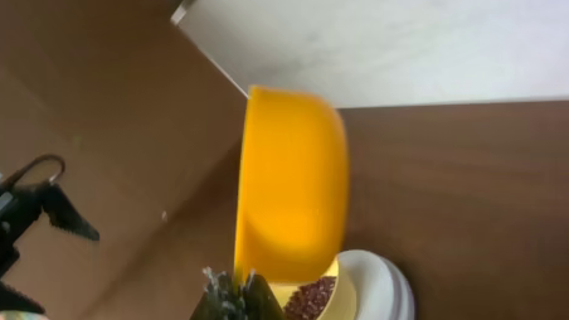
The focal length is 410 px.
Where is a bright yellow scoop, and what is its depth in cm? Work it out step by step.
Position in the image: (293, 168)
Edges: (286, 281), (300, 94)
Size in pixels = √((300 - 286)² + (281 - 94)²) = 188 px
True size ≈ 5.5 cm
Distance from the camera = focal length · true size / size in pixels = 410 · 5.5 / 188 = 12.0 cm
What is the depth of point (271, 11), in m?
0.738
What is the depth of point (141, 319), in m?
0.785
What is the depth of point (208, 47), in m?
1.120
